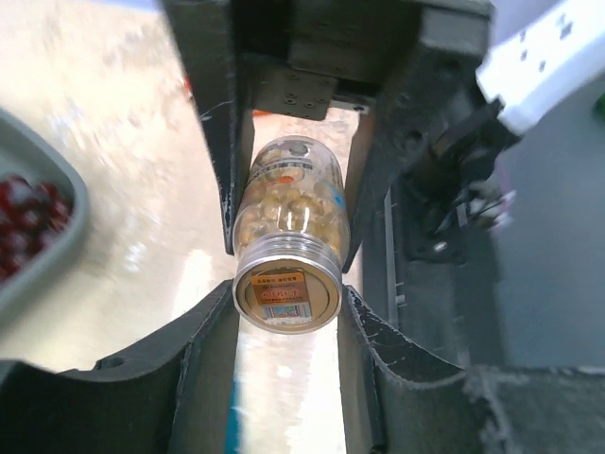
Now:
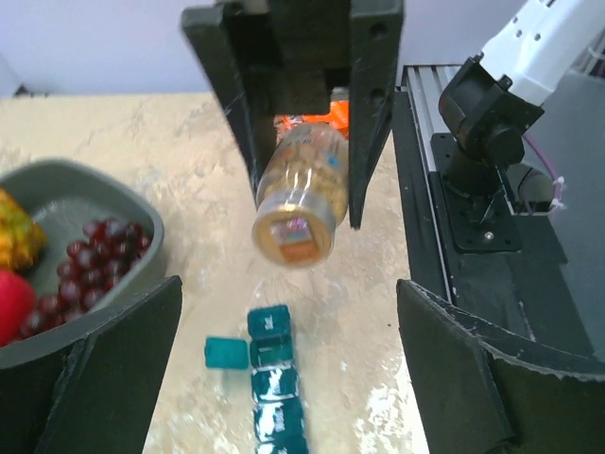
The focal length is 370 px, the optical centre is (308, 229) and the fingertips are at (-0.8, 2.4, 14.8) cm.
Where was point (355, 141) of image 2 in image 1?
[370, 184]
